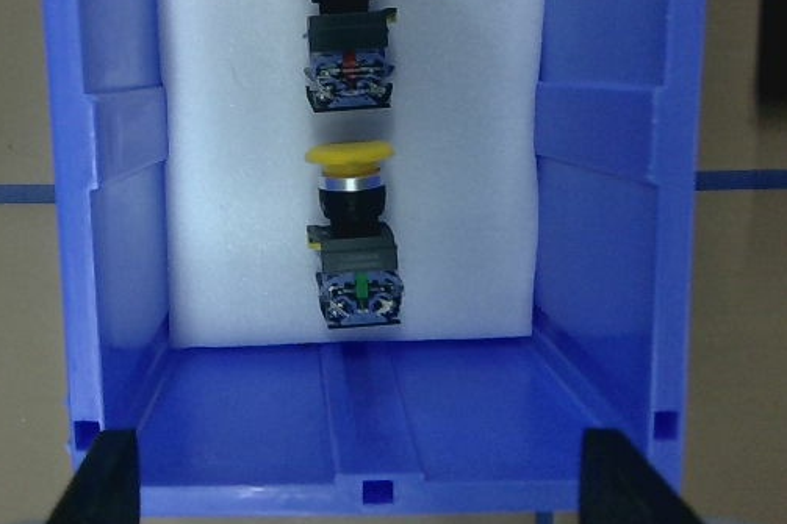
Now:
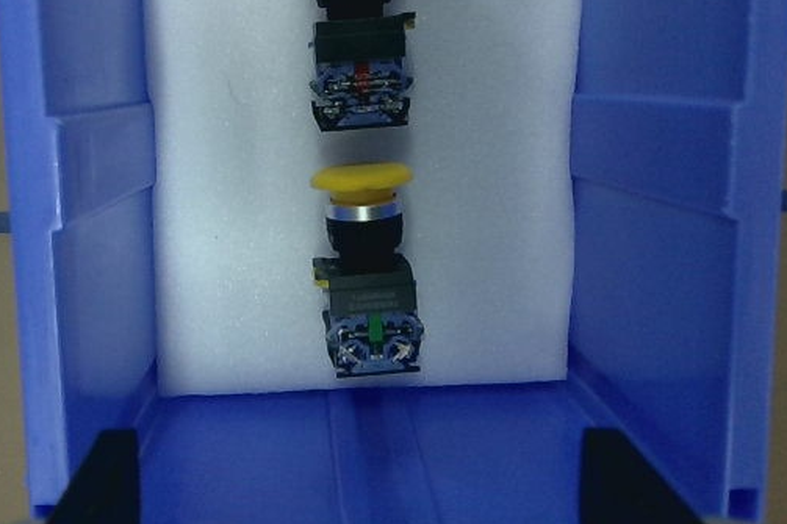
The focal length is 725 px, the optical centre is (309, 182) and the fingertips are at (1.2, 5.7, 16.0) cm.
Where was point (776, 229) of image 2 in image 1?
[691, 196]
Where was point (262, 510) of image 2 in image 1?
[263, 442]
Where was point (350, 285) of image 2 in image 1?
[339, 247]
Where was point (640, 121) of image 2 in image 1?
[590, 105]
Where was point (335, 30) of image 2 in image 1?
[326, 23]
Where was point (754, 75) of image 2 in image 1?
[672, 64]
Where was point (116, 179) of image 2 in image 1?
[137, 151]
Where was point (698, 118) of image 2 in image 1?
[631, 101]
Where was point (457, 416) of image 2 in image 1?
[434, 366]
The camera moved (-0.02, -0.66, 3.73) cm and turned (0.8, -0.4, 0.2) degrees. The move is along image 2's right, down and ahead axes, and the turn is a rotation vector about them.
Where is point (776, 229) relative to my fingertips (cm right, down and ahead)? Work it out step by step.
Same point in image 1: (691, 196)
Lens distortion: small
Corrected for the turn = (691, 196) rotated by (-0.8, 0.4, -0.2) degrees = (698, 205)
Disparity in x = 698 - 776 = -78 px
Pixels from centre = 698 - 309 = 389 px
Depth = (focal length · move right - pixels from centre · move ahead) / disparity = (725 · (-0.02) - 389 · 3.73) / (-78) = (-14.5 - 1450.97) / (-78) = -1465.47 / (-78) = 18.8 cm
Right of the camera = (x - centre x) · depth / focal length = (776 - 309) · 18.8 / 725 = 12.1 cm
Down from the camera = (y - centre y) · depth / focal length = (229 - 182) · 18.8 / 725 = 1.2 cm
From the fingertips = (right, down, depth) - fingertips = (12.1, 1.2, 18.8) - (1.2, 5.7, 16.0) = (10.9, -4.5, 2.8) cm
Between the fingers? no
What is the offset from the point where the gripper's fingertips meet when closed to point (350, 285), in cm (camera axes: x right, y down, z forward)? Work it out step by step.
Same point in image 1: (339, 247)
Lens distortion: small
Corrected for the turn = (339, 247) rotated by (-0.8, 0.4, -0.2) degrees = (344, 257)
Disparity in y = 257 - 285 = -28 px
Pixels from centre = 257 - 182 = 75 px
Depth = (focal length · move down - pixels from centre · move ahead) / disparity = (725 · (-0.66) - 75 · 3.73) / (-28) = (-478.5 - 279.75) / (-28) = -758.25 / (-28) = 27.1 cm
Right of the camera = (x - centre x) · depth / focal length = (350 - 309) · 27.1 / 725 = 1.5 cm
Down from the camera = (y - centre y) · depth / focal length = (285 - 182) · 27.1 / 725 = 3.9 cm
From the fingertips = (right, down, depth) - fingertips = (1.5, 3.9, 27.1) - (1.2, 5.7, 16.0) = (0.3, -1.8, 11.1) cm
Between the fingers? no
